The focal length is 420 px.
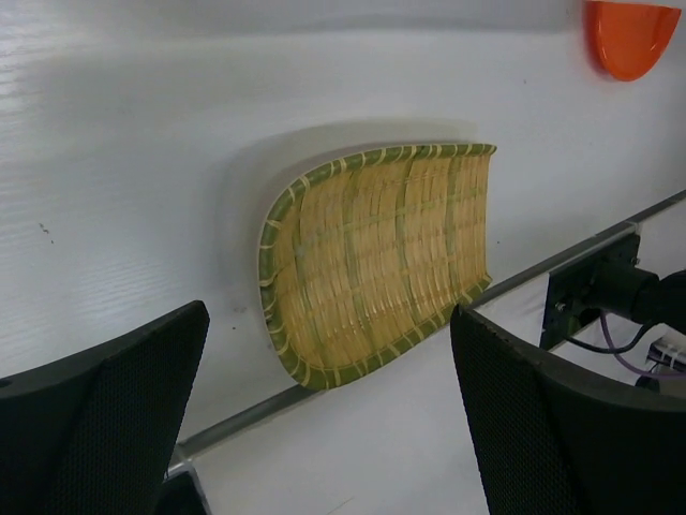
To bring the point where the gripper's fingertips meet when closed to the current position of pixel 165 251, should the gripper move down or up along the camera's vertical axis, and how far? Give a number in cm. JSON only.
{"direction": "up", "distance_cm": 2.2}

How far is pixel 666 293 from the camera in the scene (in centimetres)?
44.1

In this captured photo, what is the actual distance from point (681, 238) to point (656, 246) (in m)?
0.085

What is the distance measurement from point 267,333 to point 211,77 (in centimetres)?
17.0

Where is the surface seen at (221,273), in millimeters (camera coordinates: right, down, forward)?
(-78, 7, 269)

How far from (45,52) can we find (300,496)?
0.367m

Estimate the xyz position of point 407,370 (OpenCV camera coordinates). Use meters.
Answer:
(0.061, 0.102, 0.394)

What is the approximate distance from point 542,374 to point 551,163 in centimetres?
39.7

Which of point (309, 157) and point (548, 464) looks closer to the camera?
point (548, 464)

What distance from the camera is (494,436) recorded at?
0.102 metres

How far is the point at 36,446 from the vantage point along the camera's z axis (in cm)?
6.7

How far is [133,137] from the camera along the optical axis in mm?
218

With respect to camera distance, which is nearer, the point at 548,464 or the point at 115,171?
the point at 548,464

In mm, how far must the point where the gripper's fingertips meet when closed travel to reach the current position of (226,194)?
135

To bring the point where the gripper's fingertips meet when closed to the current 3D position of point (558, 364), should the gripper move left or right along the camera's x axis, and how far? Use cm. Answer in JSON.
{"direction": "right", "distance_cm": 5.3}

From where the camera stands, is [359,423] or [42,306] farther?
[359,423]

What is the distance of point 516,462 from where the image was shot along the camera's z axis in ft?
0.294

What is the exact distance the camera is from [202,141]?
0.776 feet

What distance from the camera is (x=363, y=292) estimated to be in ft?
1.083

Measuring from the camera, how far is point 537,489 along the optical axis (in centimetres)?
8.0

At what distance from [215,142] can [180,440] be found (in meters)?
0.207

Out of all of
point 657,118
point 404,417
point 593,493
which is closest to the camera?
point 593,493

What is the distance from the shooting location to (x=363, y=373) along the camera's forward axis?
319 mm

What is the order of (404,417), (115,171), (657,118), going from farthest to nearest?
(657,118)
(404,417)
(115,171)

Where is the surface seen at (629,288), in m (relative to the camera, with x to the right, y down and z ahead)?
(0.330, 0.031, 0.479)

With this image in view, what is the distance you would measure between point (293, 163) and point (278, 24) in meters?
0.080

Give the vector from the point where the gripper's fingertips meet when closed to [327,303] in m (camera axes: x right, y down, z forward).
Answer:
(-0.005, 0.014, 0.163)
